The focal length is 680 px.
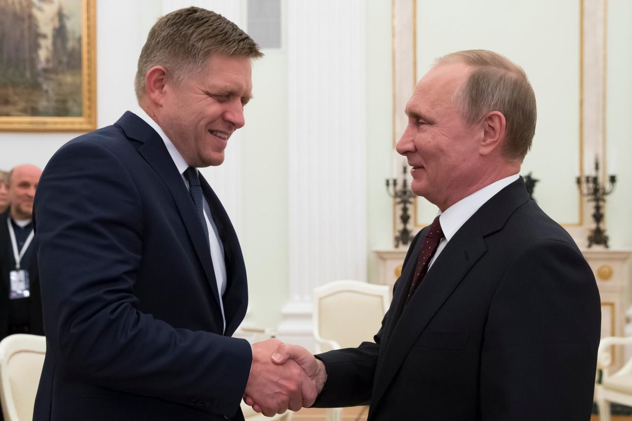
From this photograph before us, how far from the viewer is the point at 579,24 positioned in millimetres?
7023

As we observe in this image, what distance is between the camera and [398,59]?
282 inches

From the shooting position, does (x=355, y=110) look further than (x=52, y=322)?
Yes

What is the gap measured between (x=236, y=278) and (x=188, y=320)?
0.89 ft

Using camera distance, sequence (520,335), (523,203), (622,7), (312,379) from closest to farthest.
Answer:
(520,335), (523,203), (312,379), (622,7)

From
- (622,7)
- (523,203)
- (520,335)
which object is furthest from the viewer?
(622,7)

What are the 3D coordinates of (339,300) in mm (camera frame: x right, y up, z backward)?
(188, -731, -5535)

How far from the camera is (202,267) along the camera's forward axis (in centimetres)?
181

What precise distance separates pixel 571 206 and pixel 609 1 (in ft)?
7.00

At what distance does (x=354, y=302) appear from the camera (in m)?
5.51

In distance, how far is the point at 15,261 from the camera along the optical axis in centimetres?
488

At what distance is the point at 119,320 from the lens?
1.60m

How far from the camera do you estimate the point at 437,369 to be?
167 cm

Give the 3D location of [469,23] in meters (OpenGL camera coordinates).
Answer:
(1.62, 1.97, -7.17)

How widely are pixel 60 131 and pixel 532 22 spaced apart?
5091 millimetres

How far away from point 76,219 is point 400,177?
568 cm

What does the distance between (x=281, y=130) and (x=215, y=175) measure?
0.85 meters

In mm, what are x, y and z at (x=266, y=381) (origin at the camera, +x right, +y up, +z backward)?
(-145, -497, -1982)

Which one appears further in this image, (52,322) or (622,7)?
(622,7)

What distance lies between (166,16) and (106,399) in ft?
3.54

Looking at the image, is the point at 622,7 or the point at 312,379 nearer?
the point at 312,379

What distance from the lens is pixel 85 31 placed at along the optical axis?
7195 mm

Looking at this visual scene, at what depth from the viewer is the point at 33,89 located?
7.23 metres
